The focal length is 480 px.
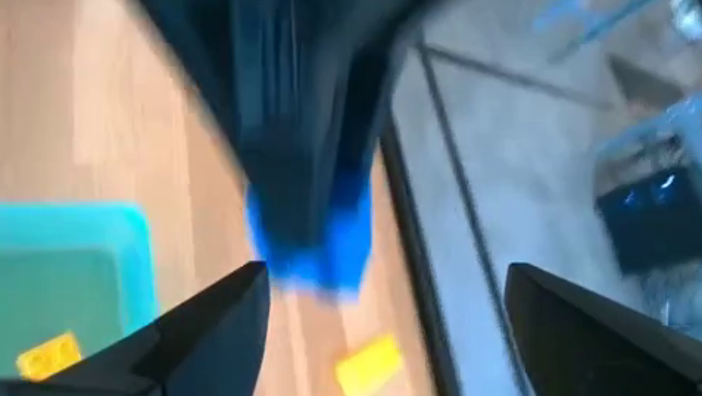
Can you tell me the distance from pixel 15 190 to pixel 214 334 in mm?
350

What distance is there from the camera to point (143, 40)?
1.514 feet

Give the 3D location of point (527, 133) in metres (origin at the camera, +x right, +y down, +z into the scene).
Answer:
(0.926, -0.338, 2.549)

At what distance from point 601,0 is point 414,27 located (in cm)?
412.2

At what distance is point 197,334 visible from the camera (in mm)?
72

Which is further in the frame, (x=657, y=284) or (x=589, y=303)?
(x=657, y=284)

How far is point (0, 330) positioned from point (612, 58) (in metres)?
4.109

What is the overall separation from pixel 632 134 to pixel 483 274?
1663 millimetres

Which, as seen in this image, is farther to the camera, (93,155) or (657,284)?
(657,284)

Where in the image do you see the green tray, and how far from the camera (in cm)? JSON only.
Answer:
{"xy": [21, 280], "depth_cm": 32.2}

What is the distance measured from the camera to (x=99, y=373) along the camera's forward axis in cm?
6.0

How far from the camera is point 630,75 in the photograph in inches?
143.18

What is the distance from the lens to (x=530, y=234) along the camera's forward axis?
2.202m

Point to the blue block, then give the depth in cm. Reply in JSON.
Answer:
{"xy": [345, 248], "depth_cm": 13.7}

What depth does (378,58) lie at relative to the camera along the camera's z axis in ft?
0.425

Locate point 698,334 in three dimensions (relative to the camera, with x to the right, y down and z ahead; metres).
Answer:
(1.807, 0.715, 2.501)

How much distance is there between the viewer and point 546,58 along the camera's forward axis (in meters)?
2.991

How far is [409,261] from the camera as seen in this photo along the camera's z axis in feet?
1.787

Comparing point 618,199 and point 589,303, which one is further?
point 618,199
